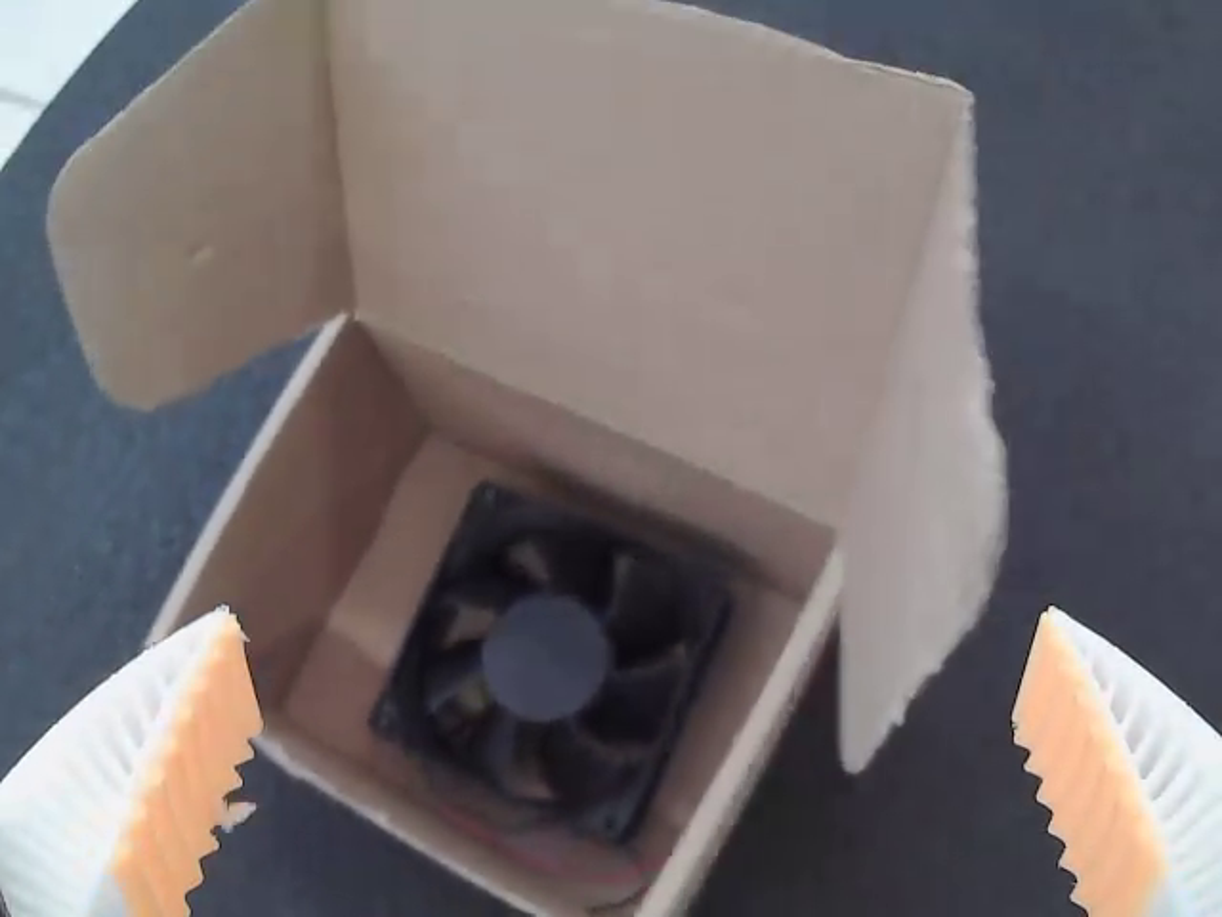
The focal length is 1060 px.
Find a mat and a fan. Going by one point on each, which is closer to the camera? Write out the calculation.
Mat: at (1119, 287), depth ≈ 38.5 cm
Fan: at (552, 661), depth ≈ 33.2 cm
Comparison: 33.2 < 38.5
Closer to the camera: fan
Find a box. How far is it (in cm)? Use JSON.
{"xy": [308, 488], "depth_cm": 33.5}
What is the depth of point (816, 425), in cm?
26.1
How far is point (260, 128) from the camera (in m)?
0.248
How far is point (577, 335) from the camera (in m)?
0.281
